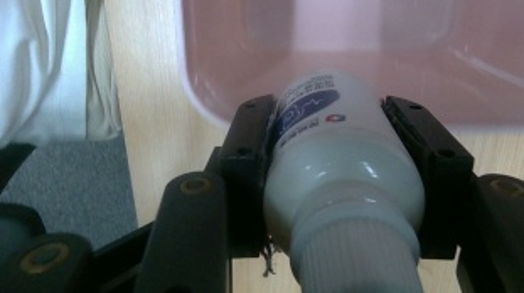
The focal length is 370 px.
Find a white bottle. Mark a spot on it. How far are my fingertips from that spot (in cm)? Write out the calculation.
Where the fingertips would meet: at (321, 132), depth ≈ 11.2 cm
White bottle: at (344, 197), depth ≈ 6.3 cm
Forward = object depth - fingertip depth = 6.3 - 11.2 = -4.9 cm
Right of the fingertips ≈ 0.0 cm
Down from the fingertips ≈ 0.8 cm
Total distance = √(forward² + right² + down²) = √((-4.9)² + 0.0² + 0.8²) = 5.0 cm
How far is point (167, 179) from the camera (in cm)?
29.0
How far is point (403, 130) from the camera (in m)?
0.09
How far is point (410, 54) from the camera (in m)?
0.26
